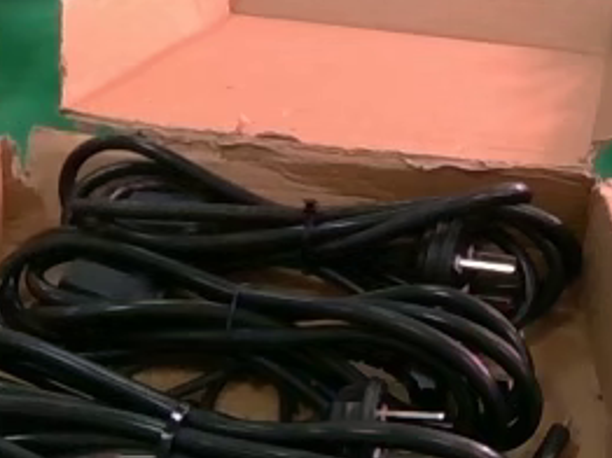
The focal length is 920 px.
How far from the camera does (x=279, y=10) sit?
1.798ft

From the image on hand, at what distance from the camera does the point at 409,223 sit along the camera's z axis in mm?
322

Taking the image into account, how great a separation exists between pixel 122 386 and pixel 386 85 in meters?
0.219

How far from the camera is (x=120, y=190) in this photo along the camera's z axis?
376mm

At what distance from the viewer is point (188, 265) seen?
0.344 meters

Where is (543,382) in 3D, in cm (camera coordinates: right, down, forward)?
(8.2, 5.3, 32.0)

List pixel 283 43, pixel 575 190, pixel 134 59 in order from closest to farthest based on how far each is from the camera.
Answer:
pixel 575 190 → pixel 134 59 → pixel 283 43

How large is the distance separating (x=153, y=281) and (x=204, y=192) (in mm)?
43

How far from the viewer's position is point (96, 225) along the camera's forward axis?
14.33 inches

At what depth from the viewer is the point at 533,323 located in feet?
1.112

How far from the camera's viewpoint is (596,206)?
0.323 metres

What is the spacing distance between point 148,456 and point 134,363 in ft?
0.184

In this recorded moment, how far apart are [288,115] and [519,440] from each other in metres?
0.201

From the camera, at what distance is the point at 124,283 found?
34.5cm

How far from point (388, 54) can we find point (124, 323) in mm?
230

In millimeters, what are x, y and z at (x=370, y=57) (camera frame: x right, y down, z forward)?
(35, -93, 489)

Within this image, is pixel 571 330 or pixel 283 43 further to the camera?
pixel 283 43

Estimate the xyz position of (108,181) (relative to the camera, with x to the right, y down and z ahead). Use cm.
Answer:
(-7.9, -2.0, 38.4)

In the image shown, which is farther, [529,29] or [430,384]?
[529,29]

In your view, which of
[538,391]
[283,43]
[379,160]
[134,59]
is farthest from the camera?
[283,43]

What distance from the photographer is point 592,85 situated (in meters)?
0.443

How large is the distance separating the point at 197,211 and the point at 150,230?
0.069ft

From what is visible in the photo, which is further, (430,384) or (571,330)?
(571,330)
